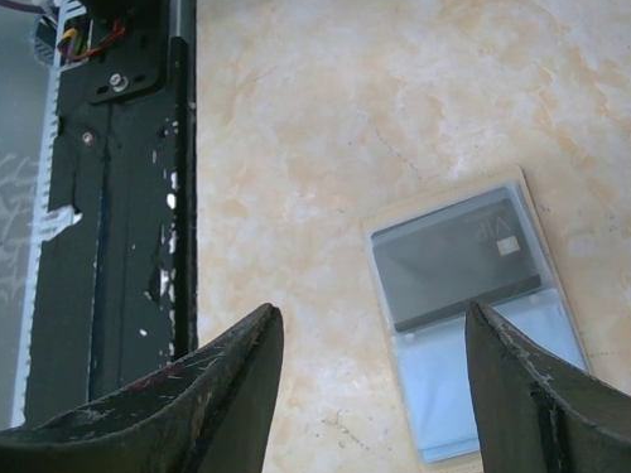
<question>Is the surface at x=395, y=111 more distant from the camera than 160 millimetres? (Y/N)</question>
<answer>Y</answer>
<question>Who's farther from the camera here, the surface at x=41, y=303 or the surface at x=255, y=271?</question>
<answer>That would be the surface at x=41, y=303.</answer>
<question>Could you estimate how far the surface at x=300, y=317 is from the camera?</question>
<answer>It's about 342 millimetres away.</answer>
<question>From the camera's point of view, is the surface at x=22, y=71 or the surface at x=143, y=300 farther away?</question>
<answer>The surface at x=22, y=71, I'd say.</answer>
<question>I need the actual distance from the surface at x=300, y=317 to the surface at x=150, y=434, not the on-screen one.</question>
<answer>Just about 274 millimetres.</answer>
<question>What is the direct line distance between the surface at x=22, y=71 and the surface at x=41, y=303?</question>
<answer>It comes to 226 millimetres.</answer>
